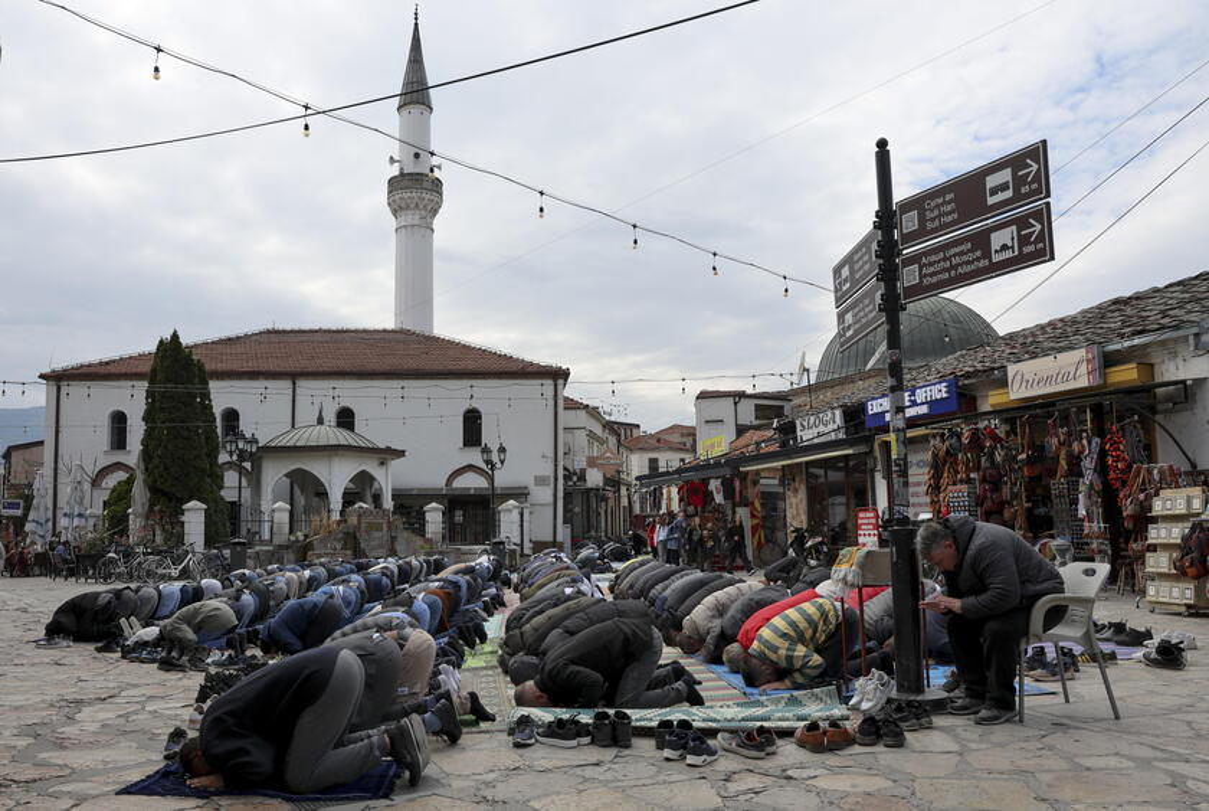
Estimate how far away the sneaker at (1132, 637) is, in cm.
786.7
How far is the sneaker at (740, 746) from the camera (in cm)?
489.8
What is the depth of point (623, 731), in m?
5.18
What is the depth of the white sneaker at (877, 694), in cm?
567.2
